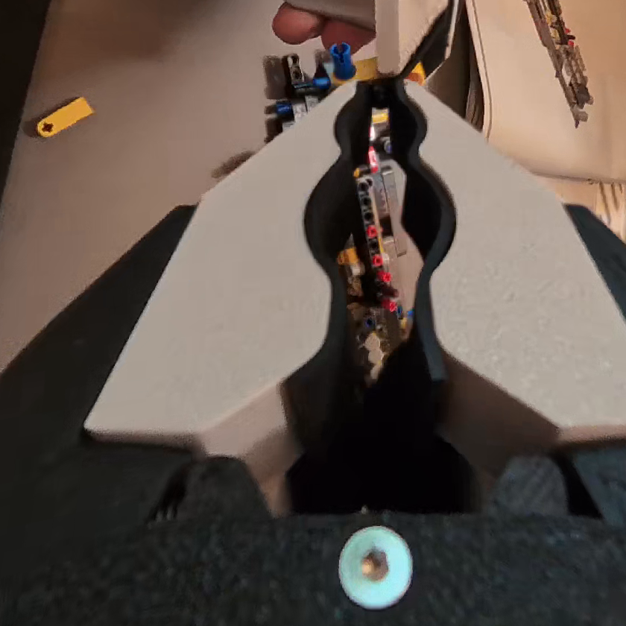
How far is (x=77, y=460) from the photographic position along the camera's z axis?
0.232 feet

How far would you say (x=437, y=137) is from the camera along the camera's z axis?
0.346 feet

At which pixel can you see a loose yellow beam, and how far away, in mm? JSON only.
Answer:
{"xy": [64, 115], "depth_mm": 263}

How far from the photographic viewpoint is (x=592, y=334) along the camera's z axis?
2.90 inches

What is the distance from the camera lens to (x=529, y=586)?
54 millimetres

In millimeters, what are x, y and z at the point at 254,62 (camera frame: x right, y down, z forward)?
(-31, -133, 301)

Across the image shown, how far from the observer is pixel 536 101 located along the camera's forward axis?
37.3cm

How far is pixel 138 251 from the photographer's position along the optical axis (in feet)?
0.298

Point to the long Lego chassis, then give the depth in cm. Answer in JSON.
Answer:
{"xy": [371, 228], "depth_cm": 31.7}

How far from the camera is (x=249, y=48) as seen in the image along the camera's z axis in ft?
0.977

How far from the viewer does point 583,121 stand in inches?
15.88

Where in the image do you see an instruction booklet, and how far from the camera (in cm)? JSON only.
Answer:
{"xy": [561, 19], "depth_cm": 38.6}
